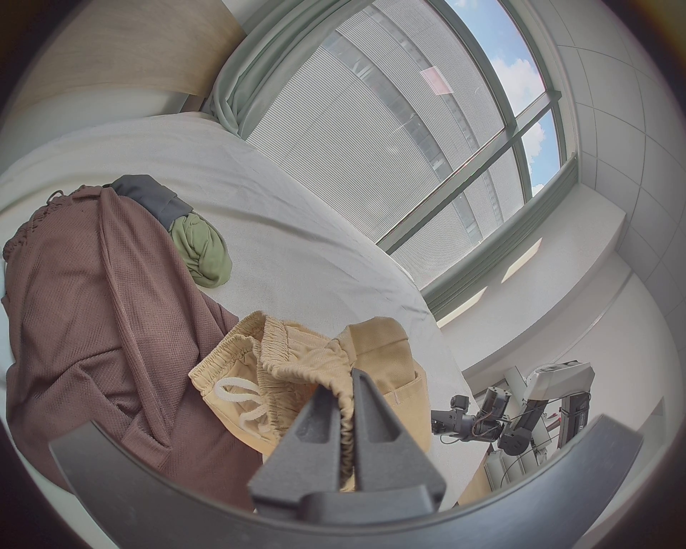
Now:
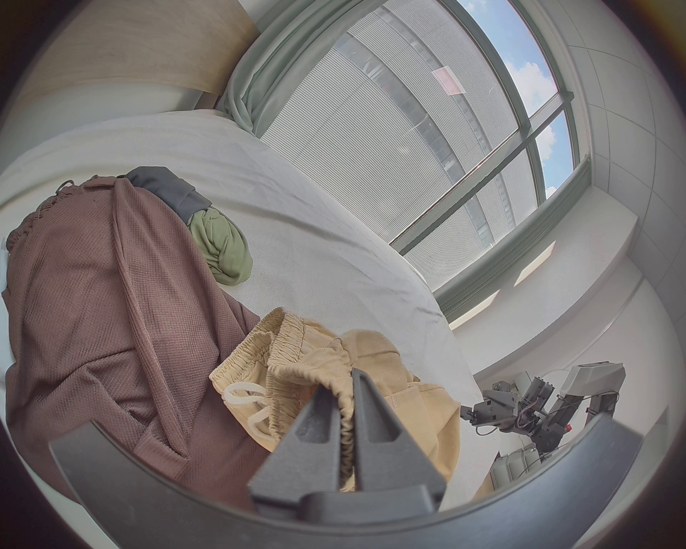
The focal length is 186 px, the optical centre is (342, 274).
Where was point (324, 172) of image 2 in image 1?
[309, 173]
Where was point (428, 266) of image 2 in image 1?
[417, 264]
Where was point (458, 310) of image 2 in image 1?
[446, 307]
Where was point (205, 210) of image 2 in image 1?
[186, 216]
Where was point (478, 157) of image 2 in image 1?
[465, 155]
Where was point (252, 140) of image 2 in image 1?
[237, 142]
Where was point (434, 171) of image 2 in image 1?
[423, 170]
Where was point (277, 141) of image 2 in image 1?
[263, 142]
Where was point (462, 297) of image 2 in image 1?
[449, 294]
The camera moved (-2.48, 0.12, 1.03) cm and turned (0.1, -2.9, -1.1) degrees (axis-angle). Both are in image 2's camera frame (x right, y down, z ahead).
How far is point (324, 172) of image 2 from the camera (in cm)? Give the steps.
Same point in image 1: (309, 173)
Lens distortion: too large to triangulate
Depth ≈ 111.7 cm
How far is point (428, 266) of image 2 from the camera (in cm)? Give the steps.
Same point in image 1: (417, 264)
Lens distortion: small
Without the rotation = (417, 264) rotated by (-0.1, 2.9, 1.1) degrees = (428, 266)
Disparity in x = 428 − 428 = 0 px, too small to triangulate
Depth ≈ 164.4 cm
